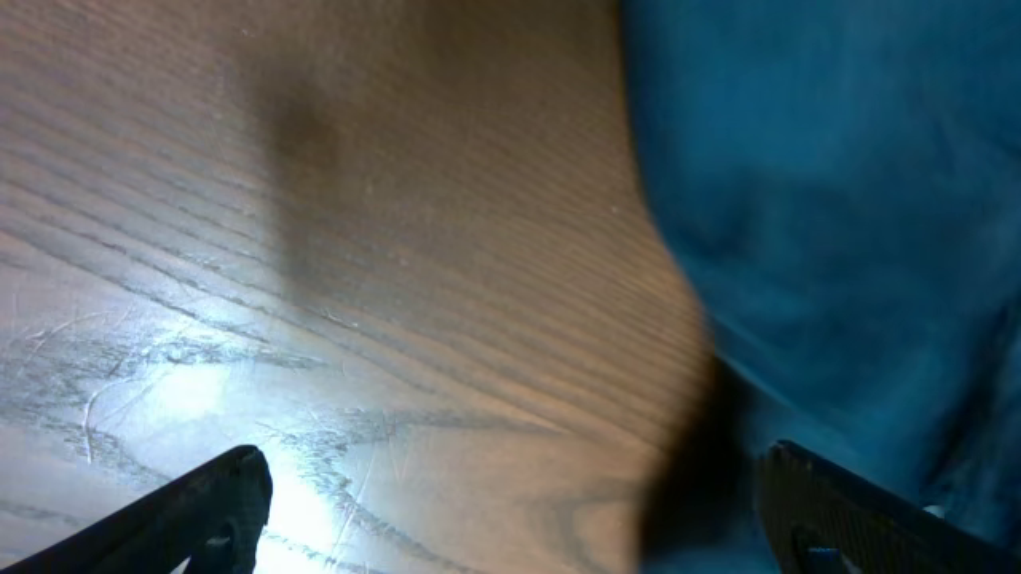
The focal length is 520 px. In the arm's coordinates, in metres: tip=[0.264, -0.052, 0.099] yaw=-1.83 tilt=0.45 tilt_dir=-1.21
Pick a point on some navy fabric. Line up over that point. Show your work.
Navy fabric: pixel (827, 110)
Spot straight below the gripper: (404, 320)
Error right in the image ≈ 0.196 m
Error up in the image ≈ 0.087 m
Image right, in the arm's axes = (cos(yaw), sin(yaw)) = (cos(-1.83), sin(-1.83)) = (-0.256, -0.967)
Image up, in the arm's axes = (-sin(yaw), cos(yaw)) = (0.967, -0.256)
Move = error right × image right + error up × image up = 0.196 × (-0.256, -0.967) + 0.087 × (0.967, -0.256) = (0.034, -0.212) m
New position = tip + move = (0.264, -0.052) + (0.034, -0.212) = (0.298, -0.264) m
Length of the move = √(0.034² + (-0.212)²) = 0.215 m
Lined up already (within 0.02 m)? 0.215 ≥ 0.02, so no
